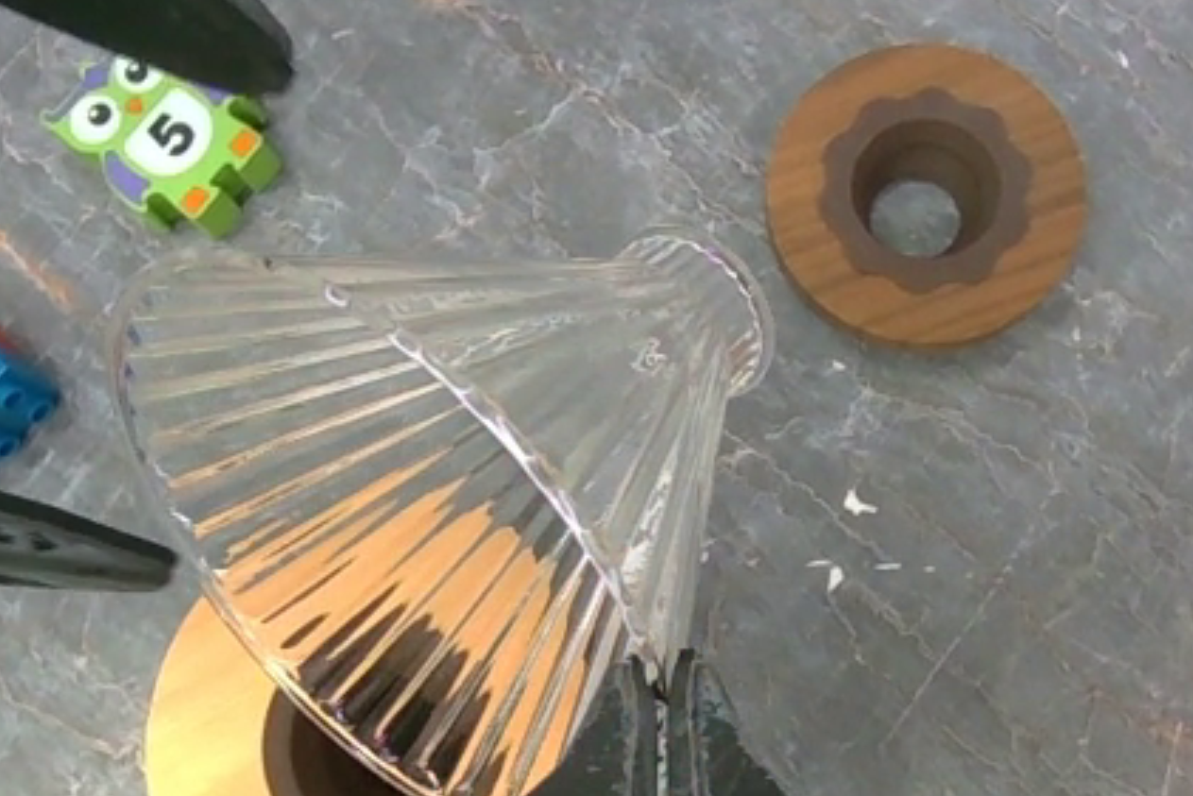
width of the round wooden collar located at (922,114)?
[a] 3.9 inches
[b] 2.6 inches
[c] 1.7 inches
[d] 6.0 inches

a

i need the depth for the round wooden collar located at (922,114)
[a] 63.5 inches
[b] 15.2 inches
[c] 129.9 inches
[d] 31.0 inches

b

